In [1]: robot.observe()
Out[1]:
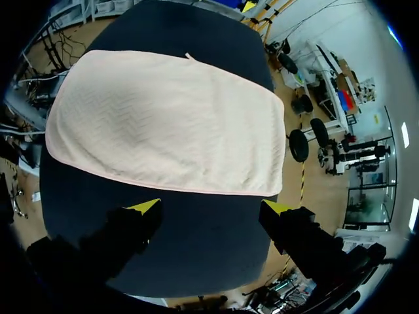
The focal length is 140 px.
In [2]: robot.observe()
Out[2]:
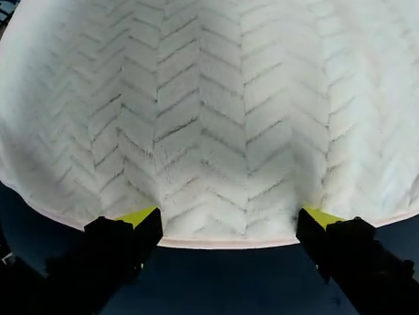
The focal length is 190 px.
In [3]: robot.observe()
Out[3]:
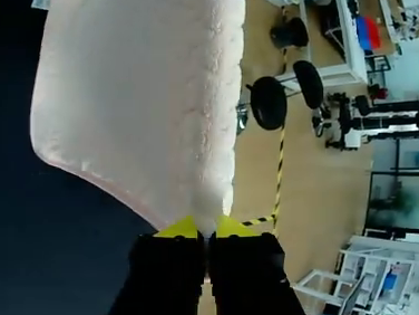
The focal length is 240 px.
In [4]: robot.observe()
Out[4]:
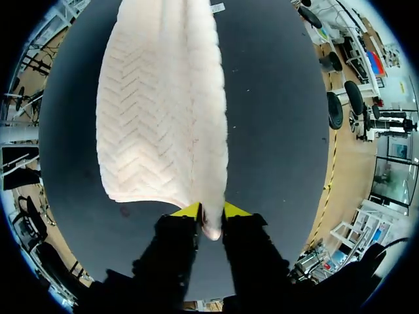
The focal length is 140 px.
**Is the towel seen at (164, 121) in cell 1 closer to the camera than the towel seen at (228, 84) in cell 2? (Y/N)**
N.

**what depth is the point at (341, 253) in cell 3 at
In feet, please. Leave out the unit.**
9.8

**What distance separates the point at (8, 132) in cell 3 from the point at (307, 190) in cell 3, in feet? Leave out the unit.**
7.6

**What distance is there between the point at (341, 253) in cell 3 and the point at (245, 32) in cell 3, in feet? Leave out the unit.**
10.8

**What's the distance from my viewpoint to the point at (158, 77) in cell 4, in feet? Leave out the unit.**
0.5

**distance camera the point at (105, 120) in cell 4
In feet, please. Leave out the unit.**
0.4

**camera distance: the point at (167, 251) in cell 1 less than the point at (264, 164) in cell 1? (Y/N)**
Y.

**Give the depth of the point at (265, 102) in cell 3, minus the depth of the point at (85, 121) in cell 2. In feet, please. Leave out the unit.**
3.5

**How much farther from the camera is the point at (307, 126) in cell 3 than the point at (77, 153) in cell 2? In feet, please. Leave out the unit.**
6.5

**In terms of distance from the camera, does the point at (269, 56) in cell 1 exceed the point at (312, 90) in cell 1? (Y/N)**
N.

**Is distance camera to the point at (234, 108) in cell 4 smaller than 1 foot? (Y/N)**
Y.

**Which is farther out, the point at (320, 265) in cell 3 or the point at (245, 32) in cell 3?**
point at (320, 265) in cell 3

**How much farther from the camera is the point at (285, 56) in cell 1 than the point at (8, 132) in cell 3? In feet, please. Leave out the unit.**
2.7

